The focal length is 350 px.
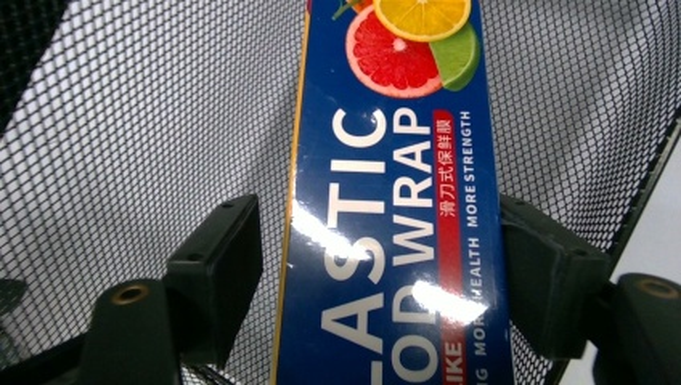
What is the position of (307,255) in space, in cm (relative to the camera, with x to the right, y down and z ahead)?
(-0.8, 1.5, 8.2)

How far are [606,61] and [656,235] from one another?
86 mm

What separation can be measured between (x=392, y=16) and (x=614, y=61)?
142mm

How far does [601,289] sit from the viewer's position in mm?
70

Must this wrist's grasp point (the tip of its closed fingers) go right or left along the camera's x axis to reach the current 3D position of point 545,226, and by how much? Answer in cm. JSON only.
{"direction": "right", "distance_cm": 3.8}

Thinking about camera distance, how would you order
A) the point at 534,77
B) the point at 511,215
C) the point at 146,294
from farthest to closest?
the point at 534,77 > the point at 511,215 > the point at 146,294

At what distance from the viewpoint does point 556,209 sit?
171 mm

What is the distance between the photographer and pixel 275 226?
0.686 feet

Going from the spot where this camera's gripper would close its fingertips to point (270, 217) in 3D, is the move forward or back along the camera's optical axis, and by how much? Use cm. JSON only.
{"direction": "forward", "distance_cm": 9.8}

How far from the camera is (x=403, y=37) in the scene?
0.094 meters

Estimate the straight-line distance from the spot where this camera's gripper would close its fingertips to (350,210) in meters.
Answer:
0.029

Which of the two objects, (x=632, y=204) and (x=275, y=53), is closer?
(x=632, y=204)

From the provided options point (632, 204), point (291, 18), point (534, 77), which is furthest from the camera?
point (291, 18)

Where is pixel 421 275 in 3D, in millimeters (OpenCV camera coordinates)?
(19, 19, 80)

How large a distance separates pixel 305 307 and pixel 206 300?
0.070 feet

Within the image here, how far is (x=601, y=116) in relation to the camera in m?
0.169

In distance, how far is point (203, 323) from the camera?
7.1cm

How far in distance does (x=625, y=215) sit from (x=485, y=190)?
6.4cm

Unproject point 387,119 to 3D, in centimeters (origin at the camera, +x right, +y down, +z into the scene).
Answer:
(1.2, -1.9, 9.0)

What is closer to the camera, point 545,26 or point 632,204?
point 632,204

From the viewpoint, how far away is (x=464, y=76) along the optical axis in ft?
0.296

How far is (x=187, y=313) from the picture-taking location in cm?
7.0

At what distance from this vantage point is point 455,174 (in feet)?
0.279

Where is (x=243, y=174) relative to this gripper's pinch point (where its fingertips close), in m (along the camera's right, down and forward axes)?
(-0.069, -0.018, 0.106)

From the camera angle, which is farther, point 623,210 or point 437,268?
point 623,210

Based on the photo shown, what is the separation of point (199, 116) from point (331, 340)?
19.7 cm

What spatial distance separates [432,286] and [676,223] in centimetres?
15.5
